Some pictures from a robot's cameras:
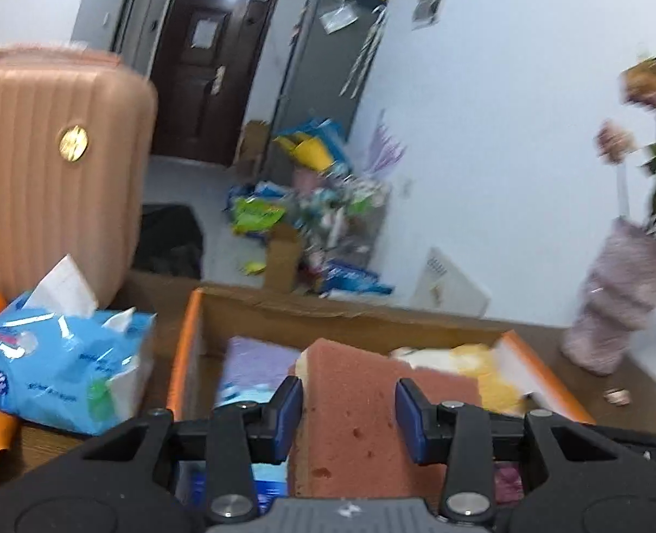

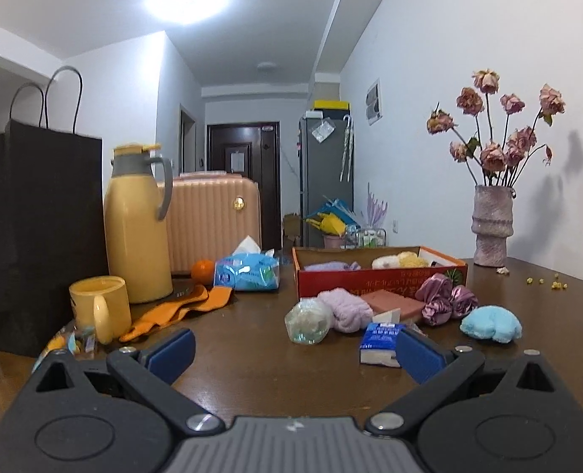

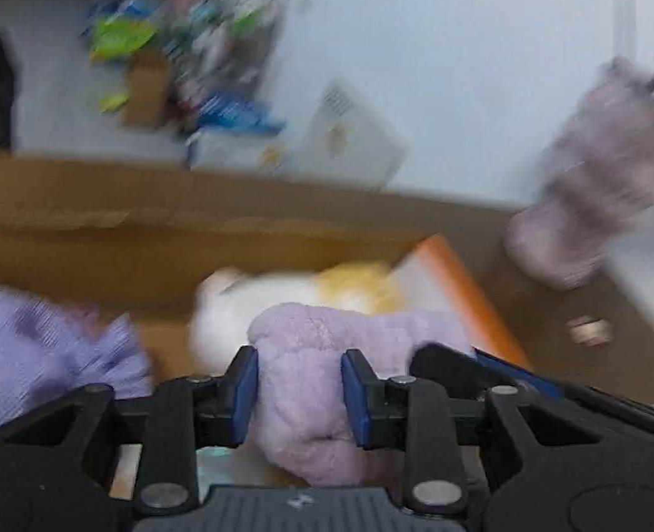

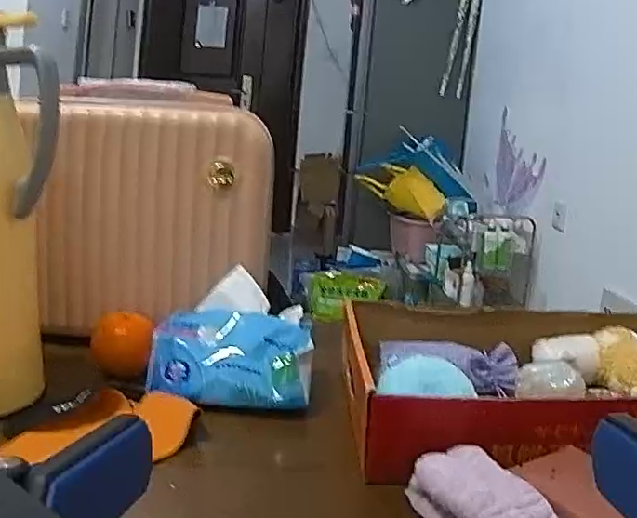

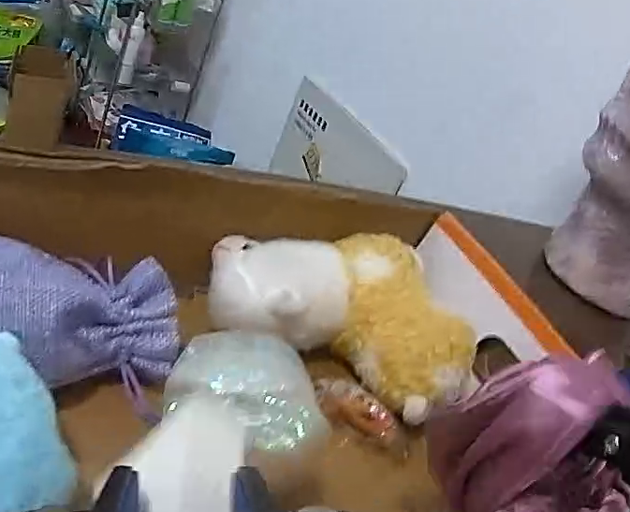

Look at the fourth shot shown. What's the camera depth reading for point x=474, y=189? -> roughly 298.3 cm
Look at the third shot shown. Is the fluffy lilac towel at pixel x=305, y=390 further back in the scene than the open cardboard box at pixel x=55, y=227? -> no
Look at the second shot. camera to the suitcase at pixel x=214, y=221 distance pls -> roughly 72.7 cm
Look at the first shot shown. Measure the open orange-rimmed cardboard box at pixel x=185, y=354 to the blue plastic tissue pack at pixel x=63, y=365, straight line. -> roughly 8.8 cm
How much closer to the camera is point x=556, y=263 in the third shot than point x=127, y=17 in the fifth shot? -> 141.0 cm
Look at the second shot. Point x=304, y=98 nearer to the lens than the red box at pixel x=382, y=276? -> no
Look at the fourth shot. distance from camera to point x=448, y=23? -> roughly 310.6 cm
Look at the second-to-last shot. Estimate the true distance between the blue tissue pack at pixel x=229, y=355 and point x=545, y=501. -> roughly 27.8 cm
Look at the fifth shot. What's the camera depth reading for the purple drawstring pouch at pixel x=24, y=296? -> roughly 23.7 cm
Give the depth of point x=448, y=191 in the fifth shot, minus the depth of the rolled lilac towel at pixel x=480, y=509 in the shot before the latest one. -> 74.9 cm
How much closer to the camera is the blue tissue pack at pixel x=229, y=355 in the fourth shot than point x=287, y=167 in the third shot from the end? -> 90.6 cm
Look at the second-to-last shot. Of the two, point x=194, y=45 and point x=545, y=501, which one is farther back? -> point x=194, y=45
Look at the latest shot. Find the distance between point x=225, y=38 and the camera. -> roughly 186.3 cm
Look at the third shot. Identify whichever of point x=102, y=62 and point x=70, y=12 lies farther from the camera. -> point x=70, y=12
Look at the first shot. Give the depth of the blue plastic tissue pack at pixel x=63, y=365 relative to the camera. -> roughly 22.1 cm
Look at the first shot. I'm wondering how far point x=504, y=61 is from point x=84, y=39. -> roughly 244.9 cm
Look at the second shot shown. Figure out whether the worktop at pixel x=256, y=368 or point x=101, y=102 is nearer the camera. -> the worktop at pixel x=256, y=368
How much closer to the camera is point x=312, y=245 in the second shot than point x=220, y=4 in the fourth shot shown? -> 128.8 cm
